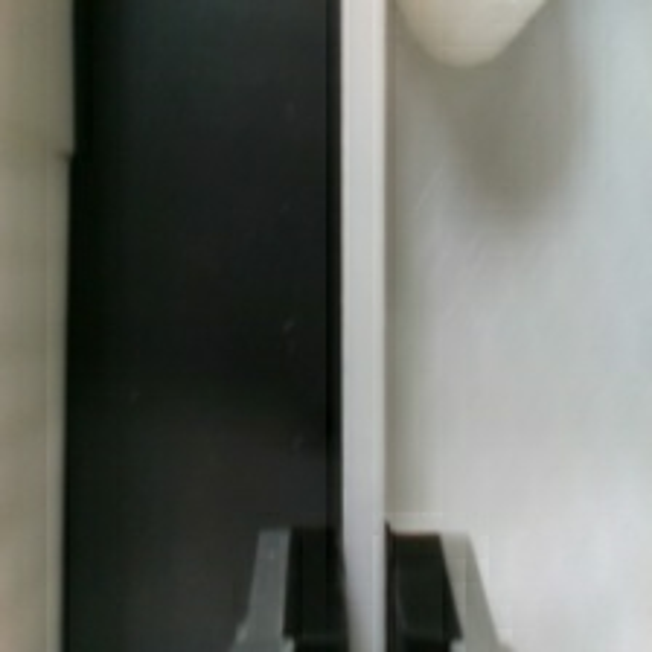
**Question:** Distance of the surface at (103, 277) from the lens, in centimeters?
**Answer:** 10.7 centimeters.

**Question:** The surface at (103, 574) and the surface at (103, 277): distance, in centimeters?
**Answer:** 3.9 centimeters.

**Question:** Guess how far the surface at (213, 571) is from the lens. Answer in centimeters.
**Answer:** 10.8 centimeters.

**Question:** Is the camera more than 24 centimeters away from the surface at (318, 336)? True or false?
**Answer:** False.

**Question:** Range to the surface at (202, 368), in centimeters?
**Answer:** 10.7 centimeters.

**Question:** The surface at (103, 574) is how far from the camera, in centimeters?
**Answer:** 10.9 centimeters.

